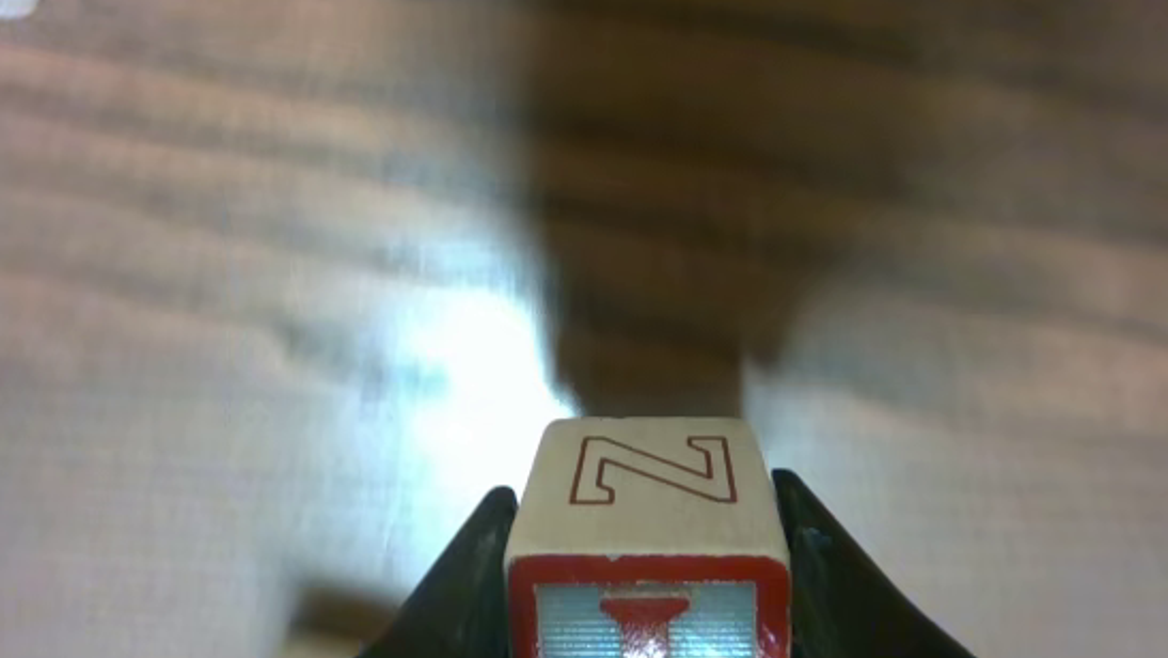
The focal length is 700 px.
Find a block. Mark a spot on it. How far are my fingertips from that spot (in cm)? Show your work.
Where the fingertips would meet: at (623, 539), depth ≈ 9.5 cm
Block: at (648, 552), depth ≈ 7.2 cm
Forward = object depth − fingertip depth = 7.2 − 9.5 = -2.3 cm
Right of the fingertips ≈ 0.3 cm
Down from the fingertips ≈ -0.7 cm
Distance = √(forward² + right² + down²) = √((-2.3)² + 0.3² + (-0.7)²) = 2.4 cm
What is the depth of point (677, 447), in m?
0.091
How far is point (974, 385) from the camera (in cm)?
11.0
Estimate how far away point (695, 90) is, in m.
0.094
